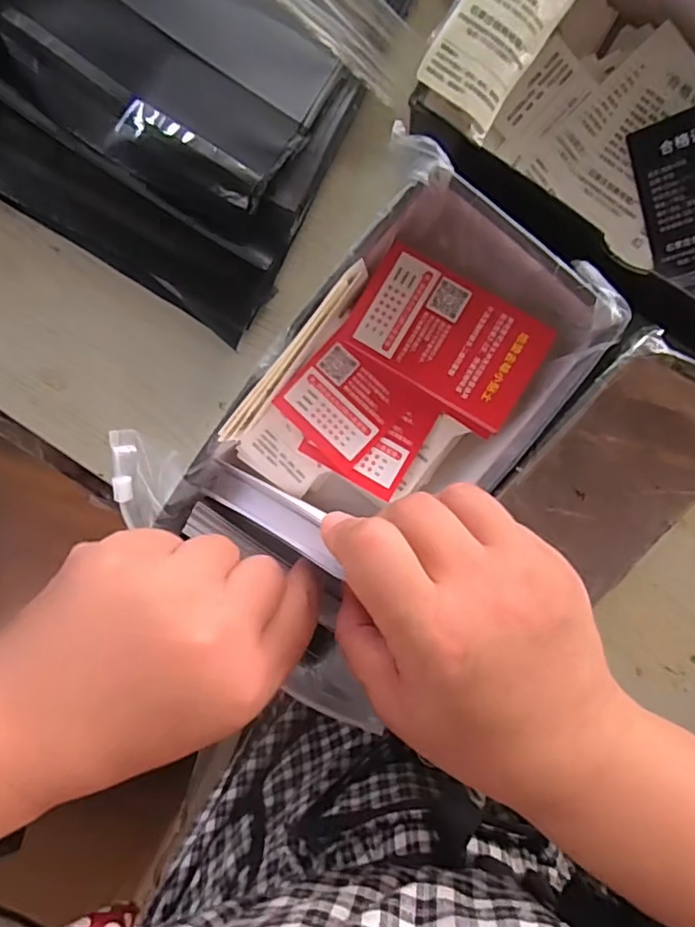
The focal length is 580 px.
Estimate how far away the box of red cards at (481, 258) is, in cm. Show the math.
Endpoints: (432, 143), (180, 535)
True size ≈ 22.3 cm
Size in the image = √((432 - 180)² + (535 - 143)²) = 466 px
Depth = focal length × true size / size in the image = 580 × 22.3 / 466 = 27.8 cm
